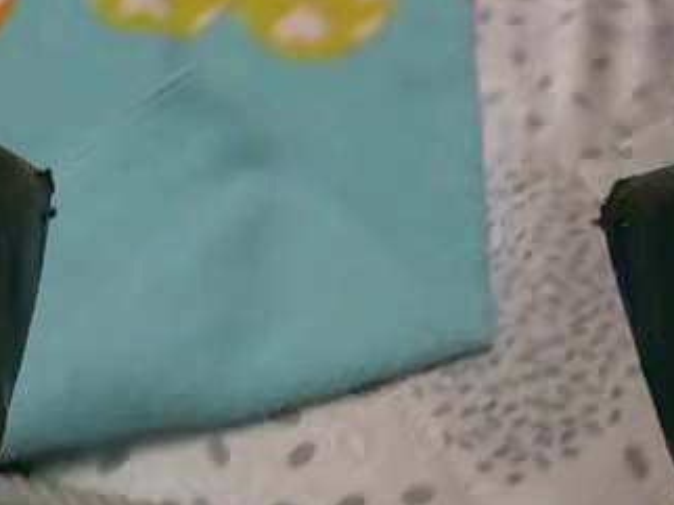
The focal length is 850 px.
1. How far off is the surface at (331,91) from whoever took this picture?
~299 mm
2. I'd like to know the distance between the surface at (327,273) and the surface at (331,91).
~76 mm
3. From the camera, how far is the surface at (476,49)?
~316 mm
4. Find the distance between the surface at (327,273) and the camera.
~256 mm
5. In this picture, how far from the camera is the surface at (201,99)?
~293 mm
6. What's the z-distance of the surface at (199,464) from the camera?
~228 mm
